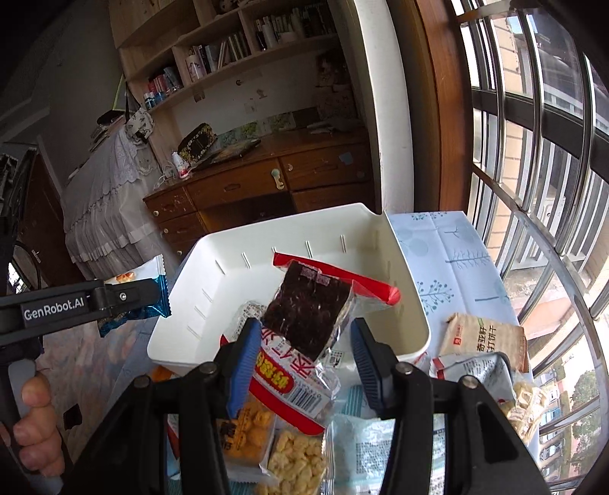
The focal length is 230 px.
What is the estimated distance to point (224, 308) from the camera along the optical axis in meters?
0.376

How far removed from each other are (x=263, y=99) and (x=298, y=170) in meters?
0.682

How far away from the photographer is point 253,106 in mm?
1139

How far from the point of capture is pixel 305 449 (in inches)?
6.74

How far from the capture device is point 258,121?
1.207 metres

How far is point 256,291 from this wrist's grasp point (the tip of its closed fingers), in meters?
0.273

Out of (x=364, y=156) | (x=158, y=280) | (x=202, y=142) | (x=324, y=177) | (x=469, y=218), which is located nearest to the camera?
(x=158, y=280)

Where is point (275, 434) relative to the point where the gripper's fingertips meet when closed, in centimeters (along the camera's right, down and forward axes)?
(-3.1, 13.8, 6.0)

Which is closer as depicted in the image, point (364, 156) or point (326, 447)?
point (326, 447)

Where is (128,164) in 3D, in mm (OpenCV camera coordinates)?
(-1046, -581, 999)

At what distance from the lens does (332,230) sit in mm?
377

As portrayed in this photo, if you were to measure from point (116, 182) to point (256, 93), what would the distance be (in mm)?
1000

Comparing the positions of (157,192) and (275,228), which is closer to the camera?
(275,228)

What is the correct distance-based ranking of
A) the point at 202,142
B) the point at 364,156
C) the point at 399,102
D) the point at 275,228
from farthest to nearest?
the point at 202,142
the point at 364,156
the point at 399,102
the point at 275,228

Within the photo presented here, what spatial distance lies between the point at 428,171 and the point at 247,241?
526 mm

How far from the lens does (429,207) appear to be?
0.621 meters

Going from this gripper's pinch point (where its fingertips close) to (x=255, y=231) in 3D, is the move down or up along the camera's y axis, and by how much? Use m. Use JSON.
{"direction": "up", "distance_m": 0.088}

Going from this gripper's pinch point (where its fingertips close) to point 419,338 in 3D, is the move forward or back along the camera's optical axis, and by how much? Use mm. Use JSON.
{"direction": "forward", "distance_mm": 61}

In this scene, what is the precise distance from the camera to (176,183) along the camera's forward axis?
975mm

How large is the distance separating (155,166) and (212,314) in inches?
52.31

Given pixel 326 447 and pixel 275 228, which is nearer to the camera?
pixel 326 447

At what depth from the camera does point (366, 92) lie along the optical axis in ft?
1.541

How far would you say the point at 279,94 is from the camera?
3.530 ft

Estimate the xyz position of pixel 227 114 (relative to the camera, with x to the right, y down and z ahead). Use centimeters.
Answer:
(-48.0, -92.1, 118.2)

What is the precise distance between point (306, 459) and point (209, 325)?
0.863 ft

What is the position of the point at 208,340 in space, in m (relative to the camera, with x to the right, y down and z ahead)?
(-0.153, 0.123, 0.332)

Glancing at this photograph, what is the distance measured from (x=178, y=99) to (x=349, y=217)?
142.9 cm
